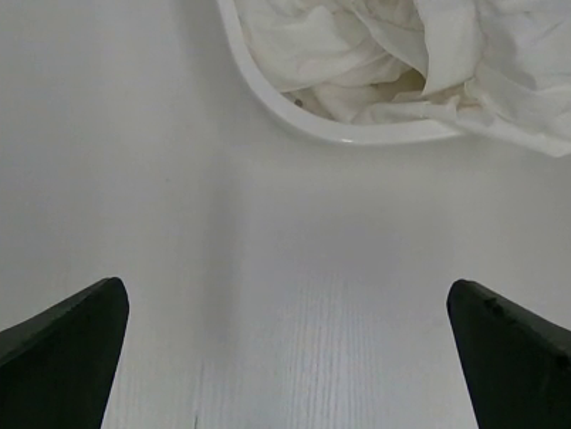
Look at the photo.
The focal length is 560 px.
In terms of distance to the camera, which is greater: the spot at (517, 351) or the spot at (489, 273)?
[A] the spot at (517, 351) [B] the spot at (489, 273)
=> B
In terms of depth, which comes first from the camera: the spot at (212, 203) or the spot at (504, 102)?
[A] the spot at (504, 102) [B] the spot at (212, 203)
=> A
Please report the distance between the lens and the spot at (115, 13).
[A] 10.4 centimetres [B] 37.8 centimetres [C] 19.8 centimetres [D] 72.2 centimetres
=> B
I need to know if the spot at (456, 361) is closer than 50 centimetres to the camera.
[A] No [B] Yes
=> B
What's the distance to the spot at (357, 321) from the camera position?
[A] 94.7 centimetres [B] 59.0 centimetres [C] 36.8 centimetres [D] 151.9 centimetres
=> C
